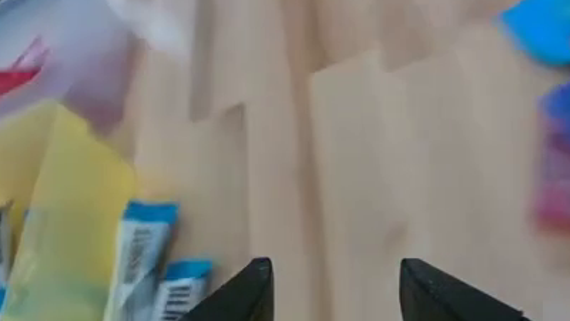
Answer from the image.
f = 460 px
estimated 3D distance, pixel (394, 316) to pixel (509, 82): 4.6 inches
pixel (280, 119) or pixel (252, 268) farther away: pixel (280, 119)
closest between pixel (509, 82) and pixel (305, 144): pixel (509, 82)
3D distance between pixel (131, 49) and pixel (252, 268): 12.9 inches
viewer distance to pixel (309, 50): 11.1 inches
pixel (394, 316) range from camera: 7.2 inches
depth at pixel (131, 49): 15.1 inches
